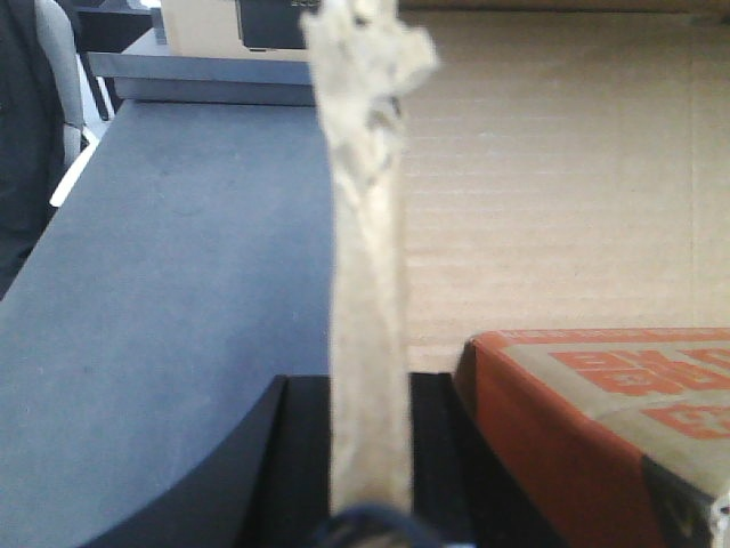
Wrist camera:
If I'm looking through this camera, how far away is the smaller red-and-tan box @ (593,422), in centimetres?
About 15.8 cm
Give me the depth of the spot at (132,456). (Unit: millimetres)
About 457 mm
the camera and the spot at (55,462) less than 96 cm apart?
Yep
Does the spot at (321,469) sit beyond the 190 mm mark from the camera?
Nope
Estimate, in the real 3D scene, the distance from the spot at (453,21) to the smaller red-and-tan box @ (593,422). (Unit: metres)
About 0.182 m
